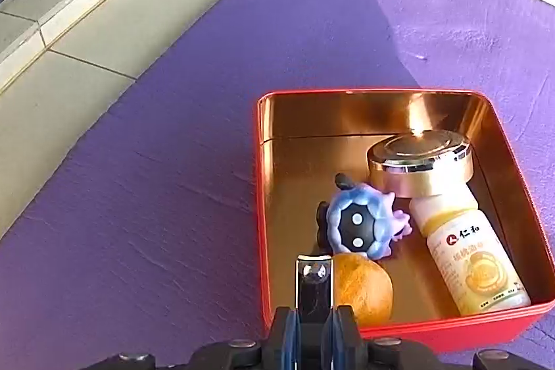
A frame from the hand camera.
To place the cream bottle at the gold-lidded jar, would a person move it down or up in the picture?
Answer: up
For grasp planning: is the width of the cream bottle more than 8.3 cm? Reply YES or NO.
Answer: NO
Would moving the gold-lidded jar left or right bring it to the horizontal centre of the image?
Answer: left
